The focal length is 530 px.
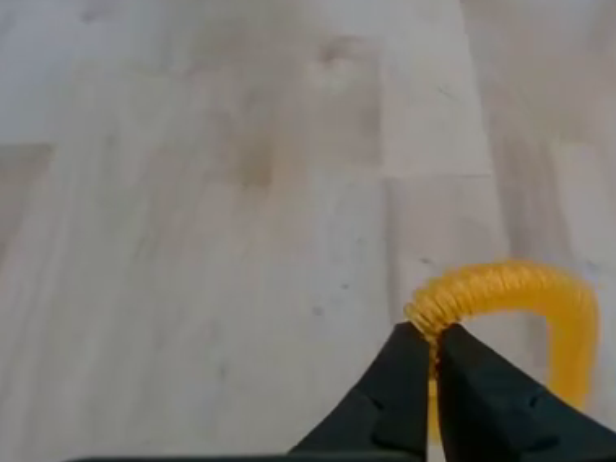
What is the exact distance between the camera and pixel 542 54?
26.1 centimetres

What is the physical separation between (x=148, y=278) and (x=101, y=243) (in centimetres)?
2.6

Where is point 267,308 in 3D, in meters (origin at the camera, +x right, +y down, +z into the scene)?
(-0.014, 0.027, 0.188)

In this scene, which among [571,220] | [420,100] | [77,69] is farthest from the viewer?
[77,69]

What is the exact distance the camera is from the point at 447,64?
0.26 m

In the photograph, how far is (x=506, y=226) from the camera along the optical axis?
199 millimetres

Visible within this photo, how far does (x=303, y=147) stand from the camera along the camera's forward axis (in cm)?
23.3

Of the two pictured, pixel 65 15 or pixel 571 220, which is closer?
pixel 571 220

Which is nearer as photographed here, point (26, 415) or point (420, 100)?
point (26, 415)

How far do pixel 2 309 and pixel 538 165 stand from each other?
213 millimetres

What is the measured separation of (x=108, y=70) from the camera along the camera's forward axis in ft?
0.89

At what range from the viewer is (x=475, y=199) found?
209 millimetres

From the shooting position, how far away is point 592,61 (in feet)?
0.84

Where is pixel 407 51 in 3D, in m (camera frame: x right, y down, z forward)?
(0.051, -0.092, 0.268)

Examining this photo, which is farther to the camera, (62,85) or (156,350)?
(62,85)

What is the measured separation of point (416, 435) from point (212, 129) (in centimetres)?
20.3

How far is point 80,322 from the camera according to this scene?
19.1 cm

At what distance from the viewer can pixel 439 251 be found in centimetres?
19.5

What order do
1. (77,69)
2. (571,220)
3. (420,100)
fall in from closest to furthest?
(571,220)
(420,100)
(77,69)

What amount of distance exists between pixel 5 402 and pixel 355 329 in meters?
0.11

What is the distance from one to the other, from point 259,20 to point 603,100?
0.18 meters

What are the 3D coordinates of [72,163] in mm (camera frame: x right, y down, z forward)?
(-97, -28, 236)

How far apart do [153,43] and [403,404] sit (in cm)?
26.1
